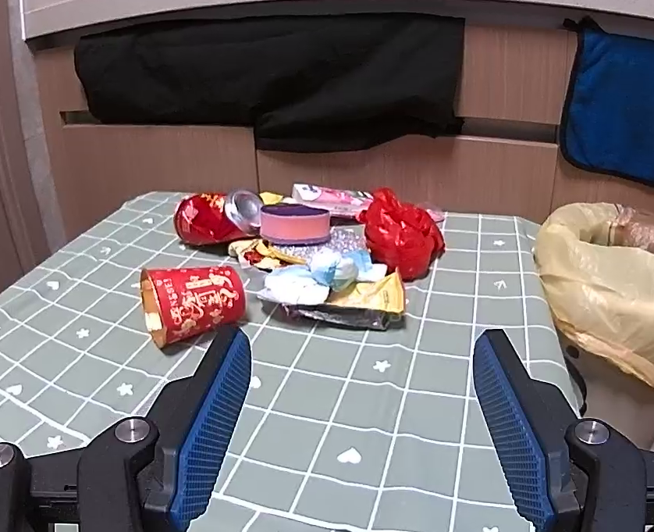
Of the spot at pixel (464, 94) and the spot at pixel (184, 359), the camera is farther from the spot at pixel (464, 94).
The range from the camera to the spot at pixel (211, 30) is 24.7 in.
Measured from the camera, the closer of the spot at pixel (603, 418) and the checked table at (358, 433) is the checked table at (358, 433).
